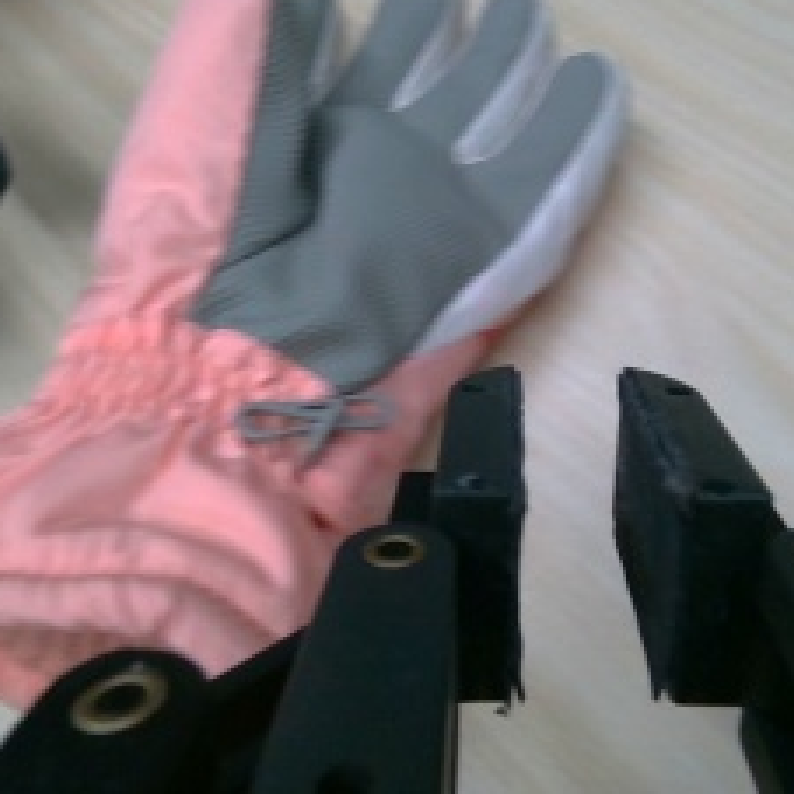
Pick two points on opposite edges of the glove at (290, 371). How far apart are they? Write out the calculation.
True span ≈ 8.0 cm
Opposite edges: (100, 234), (409, 457)
Span in pixels = √((409 − 100)² + (457 − 234)²) = 381 px
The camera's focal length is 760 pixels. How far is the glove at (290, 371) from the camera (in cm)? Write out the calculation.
Depth = focal length × true span ÷ span in pixels = 760 × 8.0 ÷ 381 = 16.0 cm
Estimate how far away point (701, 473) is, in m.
0.077
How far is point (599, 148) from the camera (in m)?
0.190
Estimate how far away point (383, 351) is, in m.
0.152
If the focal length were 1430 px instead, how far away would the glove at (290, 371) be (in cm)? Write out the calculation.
Depth = focal length × true span ÷ span in pixels = 1430 × 8.0 ÷ 381 = 30.0 cm
